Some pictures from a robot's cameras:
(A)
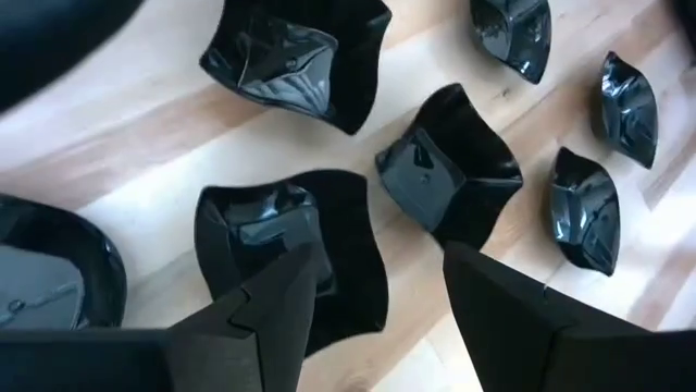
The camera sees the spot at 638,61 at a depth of 37.9 centimeters.
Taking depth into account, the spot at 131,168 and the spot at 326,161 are 10.5 centimeters apart.
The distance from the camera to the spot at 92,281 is 15.3 centimeters.
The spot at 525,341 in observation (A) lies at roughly 6.6 centimeters from the camera.
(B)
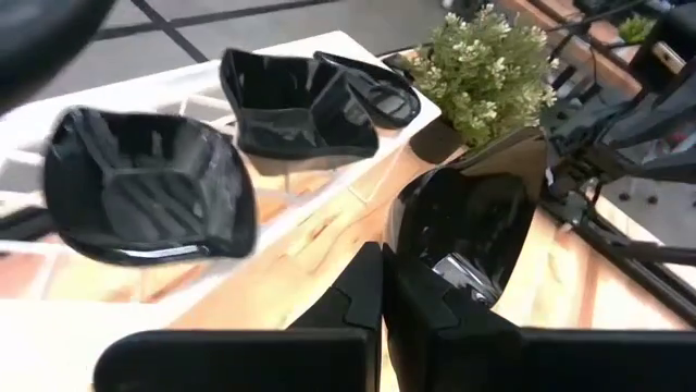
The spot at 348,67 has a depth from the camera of 28.7 centimeters.
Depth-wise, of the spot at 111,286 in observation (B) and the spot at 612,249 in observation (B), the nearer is the spot at 111,286 in observation (B).
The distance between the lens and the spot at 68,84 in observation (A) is 16.8 centimeters.
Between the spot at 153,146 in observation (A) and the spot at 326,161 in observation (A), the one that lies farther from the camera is the spot at 326,161 in observation (A).
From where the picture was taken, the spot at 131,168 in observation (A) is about 17.5 centimeters away.
